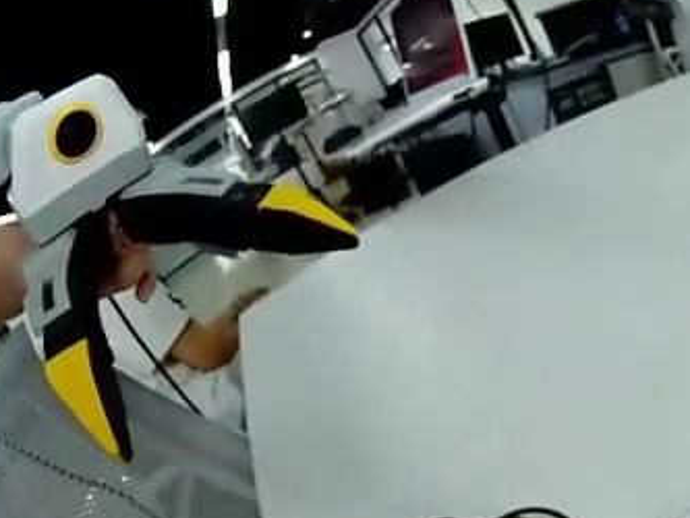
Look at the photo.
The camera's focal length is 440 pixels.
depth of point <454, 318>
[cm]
29.6 cm
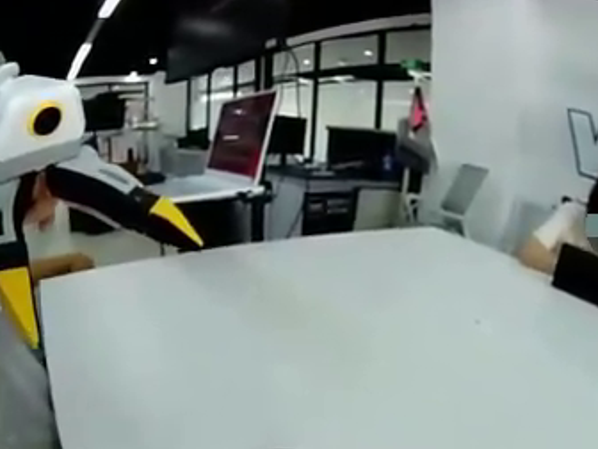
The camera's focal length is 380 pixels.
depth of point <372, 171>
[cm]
264.8 cm
